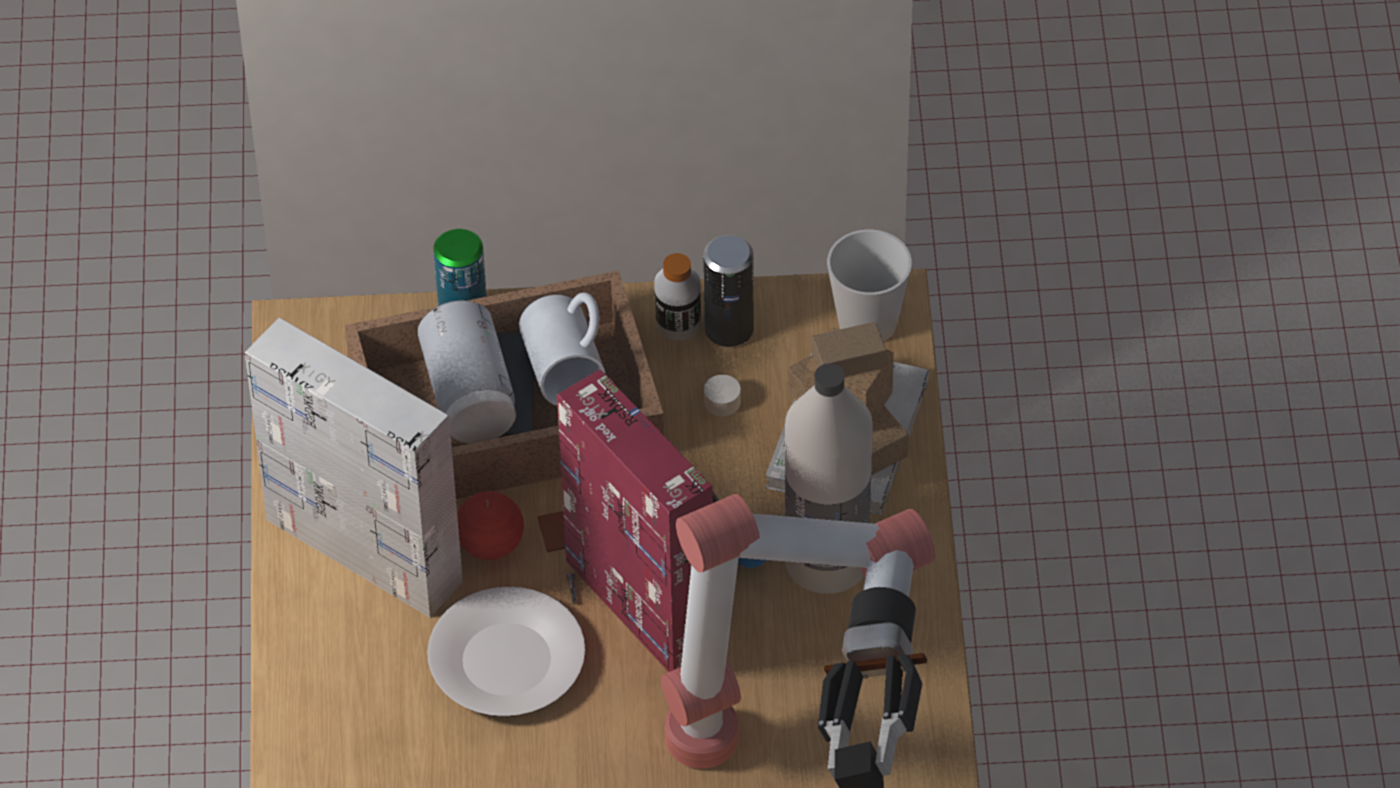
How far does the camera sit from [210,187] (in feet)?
22.137

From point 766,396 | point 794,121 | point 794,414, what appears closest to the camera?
point 794,414

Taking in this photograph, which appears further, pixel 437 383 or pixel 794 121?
pixel 794 121

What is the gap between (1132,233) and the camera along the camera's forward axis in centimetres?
668.0

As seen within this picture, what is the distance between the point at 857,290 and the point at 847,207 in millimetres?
506

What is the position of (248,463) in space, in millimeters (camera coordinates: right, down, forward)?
(-572, 88, 6464)

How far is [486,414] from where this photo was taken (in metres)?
5.325

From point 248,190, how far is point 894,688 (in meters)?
2.196

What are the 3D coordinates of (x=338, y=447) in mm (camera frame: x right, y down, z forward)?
(-365, 54, 5152)

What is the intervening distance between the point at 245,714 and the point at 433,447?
1220mm

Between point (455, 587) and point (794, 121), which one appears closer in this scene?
point (455, 587)

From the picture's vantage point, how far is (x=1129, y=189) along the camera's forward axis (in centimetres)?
672.6

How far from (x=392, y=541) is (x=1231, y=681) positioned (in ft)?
4.658

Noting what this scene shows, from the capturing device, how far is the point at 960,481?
6433 millimetres

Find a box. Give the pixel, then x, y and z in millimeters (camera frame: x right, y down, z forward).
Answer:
(851,349), at (157, -46, 5288)

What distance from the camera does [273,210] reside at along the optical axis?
5964 mm

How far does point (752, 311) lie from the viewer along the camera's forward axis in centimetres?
547.3

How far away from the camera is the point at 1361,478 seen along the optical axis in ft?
21.091
